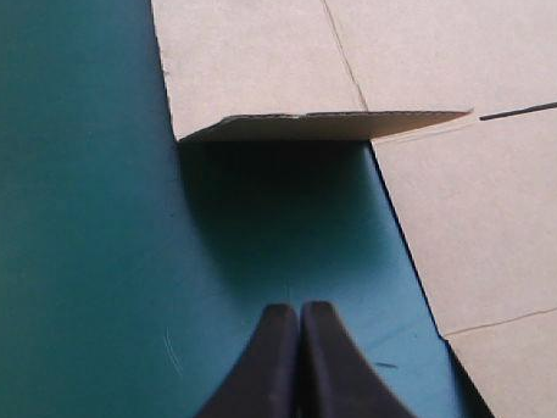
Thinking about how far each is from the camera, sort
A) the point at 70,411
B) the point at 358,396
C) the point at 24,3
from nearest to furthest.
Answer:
the point at 358,396, the point at 70,411, the point at 24,3

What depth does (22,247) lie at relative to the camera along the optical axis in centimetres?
25.8

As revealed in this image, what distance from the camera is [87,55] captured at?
311 mm

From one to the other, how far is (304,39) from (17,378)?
0.213 meters

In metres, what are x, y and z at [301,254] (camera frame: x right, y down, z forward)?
(0.010, 0.020, 0.266)

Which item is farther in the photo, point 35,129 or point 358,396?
point 35,129

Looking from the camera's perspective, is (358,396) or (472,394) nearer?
(358,396)

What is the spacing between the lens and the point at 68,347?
0.239 m

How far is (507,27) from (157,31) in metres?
0.197

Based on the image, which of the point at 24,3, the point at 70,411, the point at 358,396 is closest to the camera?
the point at 358,396

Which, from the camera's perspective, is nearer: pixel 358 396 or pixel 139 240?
pixel 358 396

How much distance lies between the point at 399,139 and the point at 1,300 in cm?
19.2

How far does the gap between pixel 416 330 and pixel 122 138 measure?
16.0cm

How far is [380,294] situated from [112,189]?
0.420ft

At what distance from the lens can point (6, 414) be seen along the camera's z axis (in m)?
0.226

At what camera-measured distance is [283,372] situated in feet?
0.295

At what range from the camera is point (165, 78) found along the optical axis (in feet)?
0.981

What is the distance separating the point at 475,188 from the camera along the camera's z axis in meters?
0.289

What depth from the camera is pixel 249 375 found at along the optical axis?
8.9cm

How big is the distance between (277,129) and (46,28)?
0.471 ft

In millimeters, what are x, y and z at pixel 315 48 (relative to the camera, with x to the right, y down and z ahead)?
(20, -87, 324)

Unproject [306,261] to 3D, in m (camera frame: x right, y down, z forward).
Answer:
(0.012, 0.023, 0.264)

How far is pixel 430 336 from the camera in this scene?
252 millimetres
